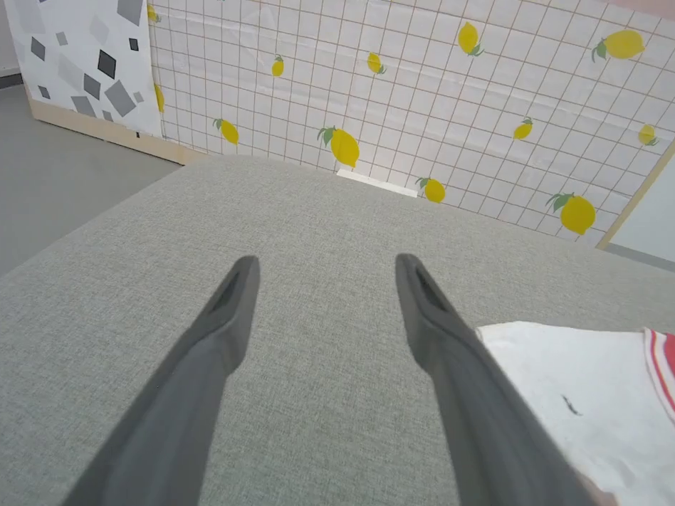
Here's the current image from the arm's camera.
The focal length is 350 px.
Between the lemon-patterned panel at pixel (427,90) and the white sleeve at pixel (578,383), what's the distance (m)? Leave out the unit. 0.715
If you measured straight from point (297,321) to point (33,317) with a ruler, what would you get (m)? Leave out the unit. 0.169
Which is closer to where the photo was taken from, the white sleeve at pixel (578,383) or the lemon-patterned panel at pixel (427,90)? white sleeve
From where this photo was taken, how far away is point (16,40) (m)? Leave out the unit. 0.943
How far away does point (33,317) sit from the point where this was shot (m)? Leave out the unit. 0.205
